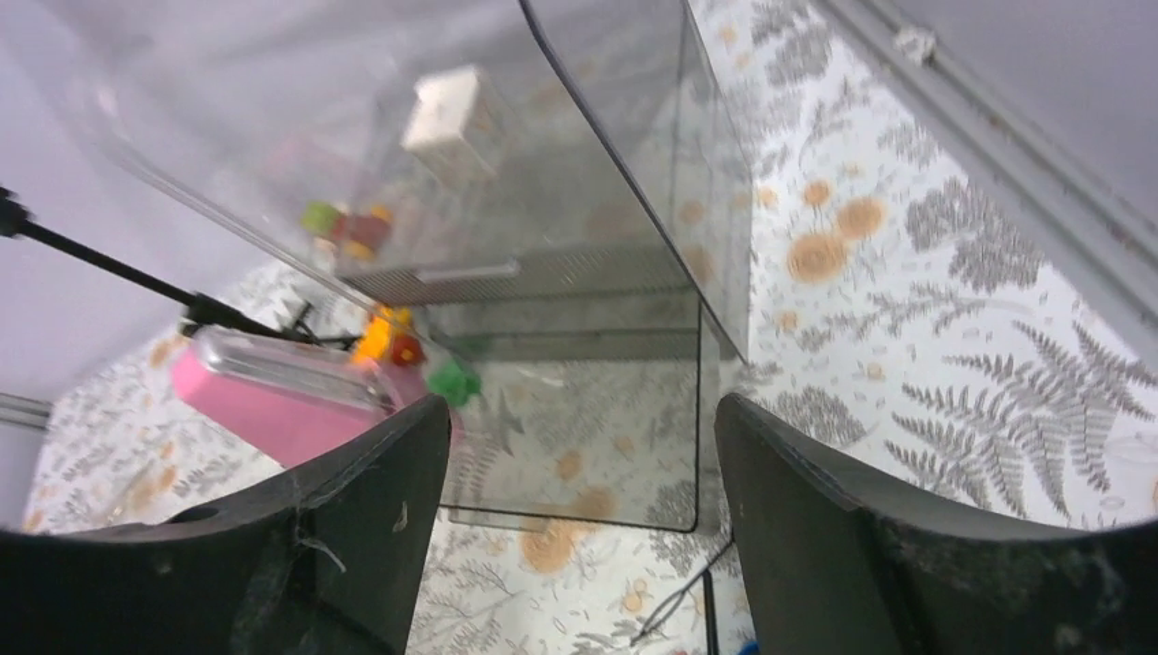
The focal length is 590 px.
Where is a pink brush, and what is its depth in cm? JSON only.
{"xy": [283, 392], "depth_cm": 38.3}
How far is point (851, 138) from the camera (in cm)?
44.5
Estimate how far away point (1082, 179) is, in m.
0.389
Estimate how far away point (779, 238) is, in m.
0.439
